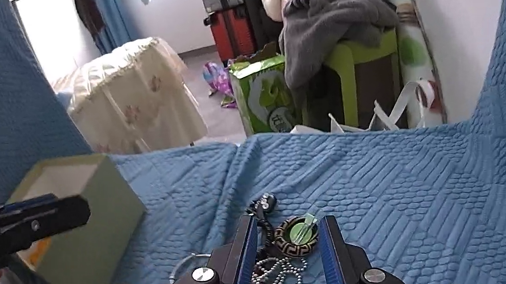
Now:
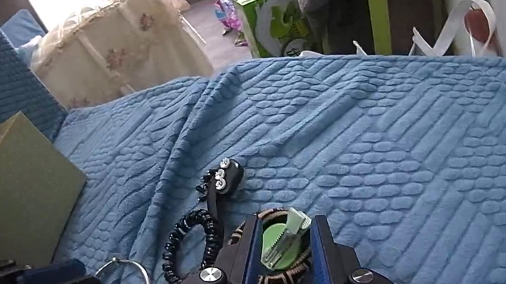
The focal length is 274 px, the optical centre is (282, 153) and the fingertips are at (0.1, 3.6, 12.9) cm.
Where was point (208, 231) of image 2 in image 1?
[265, 227]
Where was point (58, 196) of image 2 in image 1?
[124, 219]
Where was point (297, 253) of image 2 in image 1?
[311, 234]
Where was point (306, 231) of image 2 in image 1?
[315, 224]
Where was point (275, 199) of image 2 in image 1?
[294, 213]
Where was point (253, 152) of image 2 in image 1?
[278, 190]
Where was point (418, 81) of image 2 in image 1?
[371, 148]
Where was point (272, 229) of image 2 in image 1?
[296, 226]
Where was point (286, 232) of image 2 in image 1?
[305, 225]
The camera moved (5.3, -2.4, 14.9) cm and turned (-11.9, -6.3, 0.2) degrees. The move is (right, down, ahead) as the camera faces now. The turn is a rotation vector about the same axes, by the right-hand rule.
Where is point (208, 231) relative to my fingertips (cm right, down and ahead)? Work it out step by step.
Match in image 1: (265, 227)
Lens distortion: small
Corrected for the turn = (265, 227) rotated by (11.9, 6.3, -0.2) degrees = (295, 168)
Parallax in x = 295 - 208 = 87 px
Pixels from centre = 295 - 282 = 13 px
Depth = (focal length * move right - pixels from centre * move ahead) / parallax = (274 * 5.3 - 13 * 14.9) / 87 = (1452.2 - 193.7) / 87 = 1258.5 / 87 = 14.5 cm
Right of the camera: about -4.2 cm
Down from the camera: about 4.4 cm
From the fingertips = (right, down, depth) - fingertips = (-4.2, 4.4, 14.5) - (0.1, 3.6, 12.9) = (-4.3, 0.8, 1.6) cm
Between the fingers? maybe
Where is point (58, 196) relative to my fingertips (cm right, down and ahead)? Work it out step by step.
Match in image 1: (124, 219)
Lens distortion: too large to triangulate
Depth: about 20.4 cm
Right of the camera: about -22.7 cm
Down from the camera: about 4.4 cm
From the fingertips = (right, down, depth) - fingertips = (-22.7, 4.4, 20.4) - (0.1, 3.6, 12.9) = (-22.8, 0.8, 7.5) cm
Between the fingers? no
